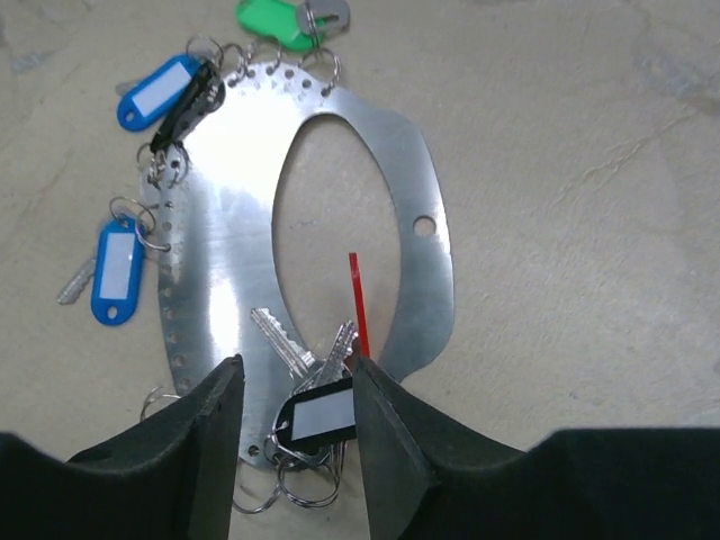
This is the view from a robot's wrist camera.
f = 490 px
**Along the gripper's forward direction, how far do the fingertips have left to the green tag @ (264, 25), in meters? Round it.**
Roughly 0.16 m.

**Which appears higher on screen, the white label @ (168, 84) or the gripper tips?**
The white label @ (168, 84).

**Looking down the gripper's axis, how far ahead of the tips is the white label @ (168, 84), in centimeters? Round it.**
Roughly 15 cm.

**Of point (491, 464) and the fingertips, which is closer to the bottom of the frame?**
Point (491, 464).

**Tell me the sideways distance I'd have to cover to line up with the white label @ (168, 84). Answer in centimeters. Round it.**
Left by 6 cm.

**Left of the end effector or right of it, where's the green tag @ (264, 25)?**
Left.

